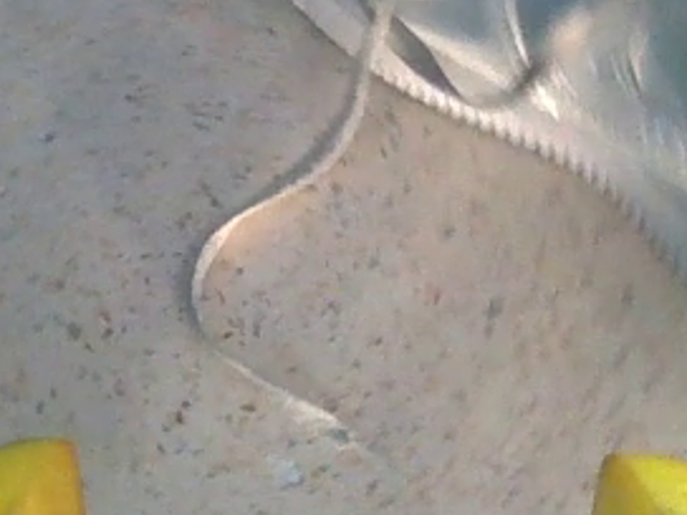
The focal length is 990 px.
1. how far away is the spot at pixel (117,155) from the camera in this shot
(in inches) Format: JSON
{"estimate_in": 11.8}
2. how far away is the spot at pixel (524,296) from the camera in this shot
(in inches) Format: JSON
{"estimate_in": 11.2}
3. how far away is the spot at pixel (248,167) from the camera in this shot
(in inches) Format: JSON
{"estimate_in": 11.7}
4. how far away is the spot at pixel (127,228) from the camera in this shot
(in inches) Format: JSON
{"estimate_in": 11.4}
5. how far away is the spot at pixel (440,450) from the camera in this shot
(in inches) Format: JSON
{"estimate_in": 10.6}
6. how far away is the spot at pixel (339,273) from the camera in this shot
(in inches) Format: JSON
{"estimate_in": 11.3}
